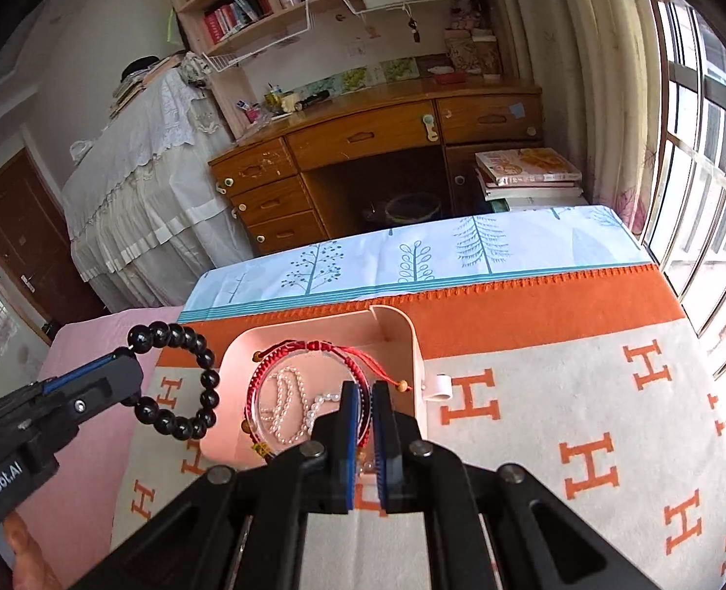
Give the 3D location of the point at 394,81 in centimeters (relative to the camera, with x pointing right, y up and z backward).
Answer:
(13.7, 96.0, -108.9)

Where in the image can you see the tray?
(411,345)

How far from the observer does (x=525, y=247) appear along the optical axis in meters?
0.296

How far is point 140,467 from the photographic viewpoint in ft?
0.778

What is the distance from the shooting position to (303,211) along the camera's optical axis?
43.17 inches

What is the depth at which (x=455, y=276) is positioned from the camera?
300 mm

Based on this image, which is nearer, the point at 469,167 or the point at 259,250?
the point at 469,167

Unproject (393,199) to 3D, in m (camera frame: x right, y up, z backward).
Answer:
(0.135, 0.427, -1.282)

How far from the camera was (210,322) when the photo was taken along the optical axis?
0.371 meters

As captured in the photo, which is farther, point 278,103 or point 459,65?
point 278,103

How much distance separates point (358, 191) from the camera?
4.374 ft

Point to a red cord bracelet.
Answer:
(304, 348)

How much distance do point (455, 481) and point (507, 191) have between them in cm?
70.0

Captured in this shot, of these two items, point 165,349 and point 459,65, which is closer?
point 165,349

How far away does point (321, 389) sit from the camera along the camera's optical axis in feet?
0.822

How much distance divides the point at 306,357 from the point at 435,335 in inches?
4.83

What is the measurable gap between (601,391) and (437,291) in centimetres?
18.1

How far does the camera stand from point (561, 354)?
8.00 inches

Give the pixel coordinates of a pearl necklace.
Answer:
(284, 405)

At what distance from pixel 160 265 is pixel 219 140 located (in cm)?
65.9
